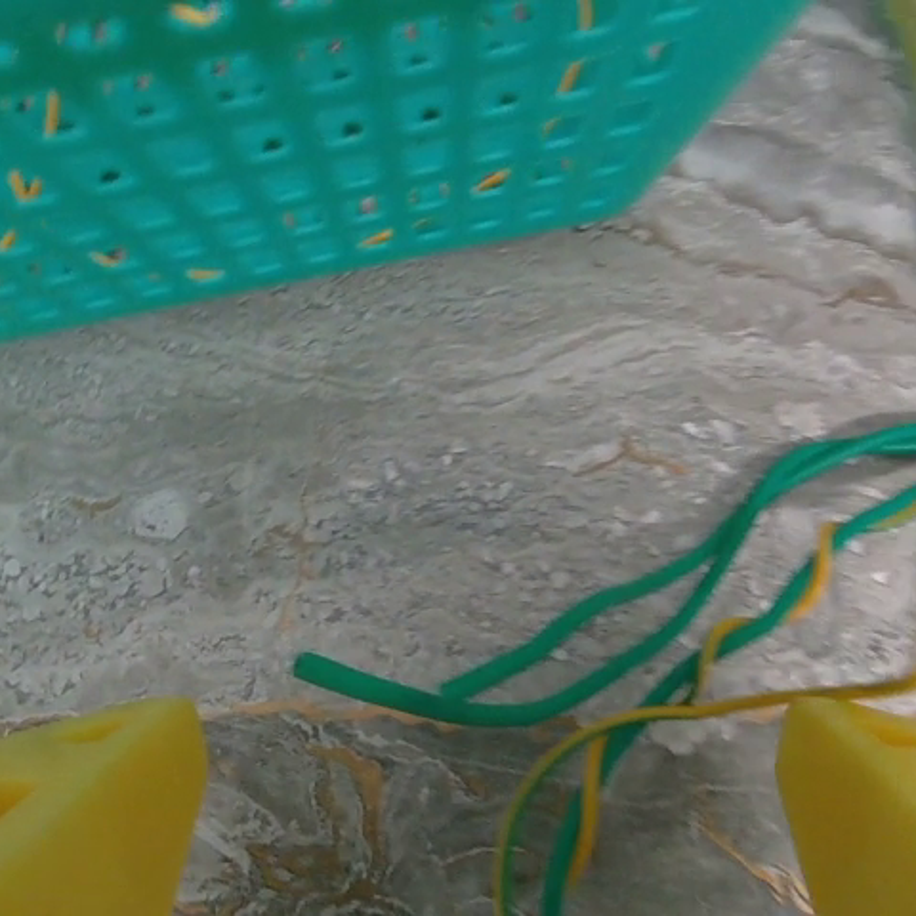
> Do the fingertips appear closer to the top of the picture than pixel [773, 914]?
Yes.
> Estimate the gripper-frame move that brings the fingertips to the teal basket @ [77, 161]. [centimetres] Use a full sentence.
In the end effector's own frame, reaching the teal basket @ [77, 161] takes a move of 5.0cm left, 6.5cm up and 2.8cm forward.
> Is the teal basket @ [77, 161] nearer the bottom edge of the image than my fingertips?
No.
